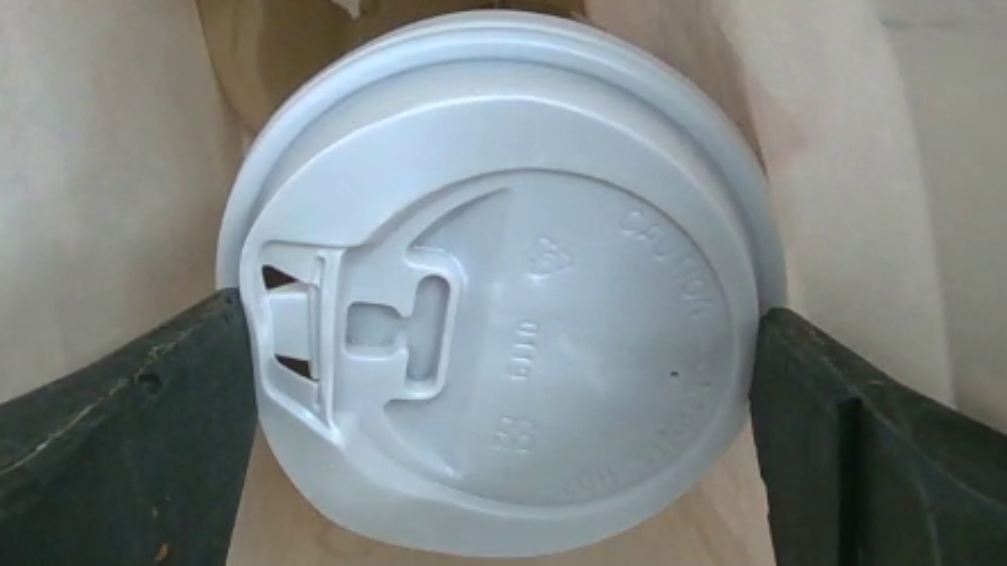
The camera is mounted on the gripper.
Give me the width of the white lid at column 501, row 249, please. In inches, please.
=> 3.0 inches
Tell me how far into the scene the white lid at column 501, row 249 sits, measured from the camera. In inches, please.
=> 5.3 inches
